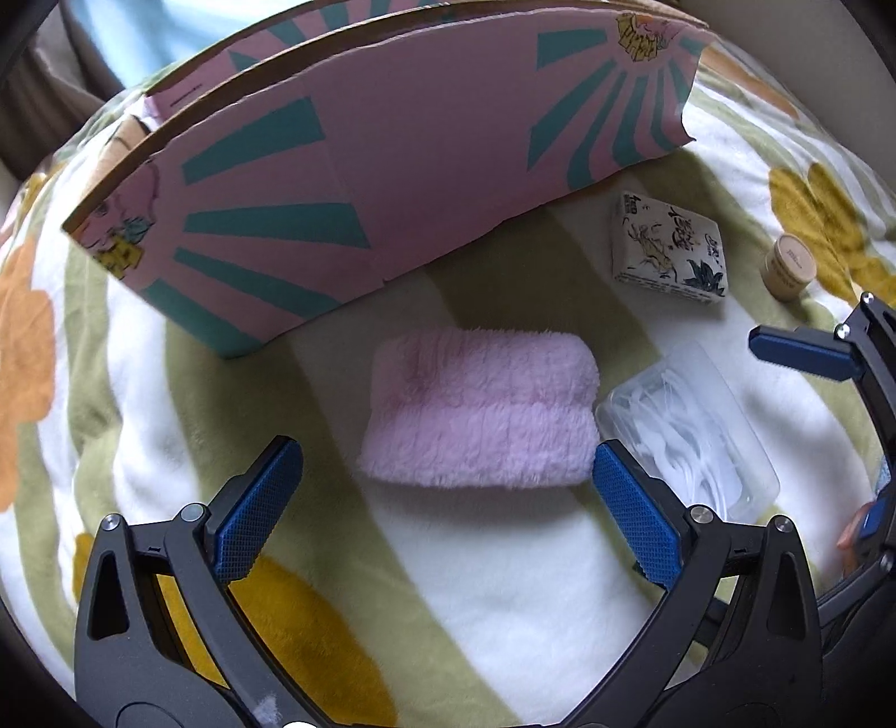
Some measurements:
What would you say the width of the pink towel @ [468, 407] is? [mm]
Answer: About 48 millimetres across.
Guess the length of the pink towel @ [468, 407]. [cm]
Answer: It comes to about 7.1 centimetres.
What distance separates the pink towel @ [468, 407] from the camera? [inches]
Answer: Somewhere near 4.1 inches.
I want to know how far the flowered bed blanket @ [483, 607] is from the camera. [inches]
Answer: 4.1 inches, roughly.
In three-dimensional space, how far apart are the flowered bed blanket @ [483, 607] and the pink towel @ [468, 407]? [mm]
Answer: About 79 millimetres apart.
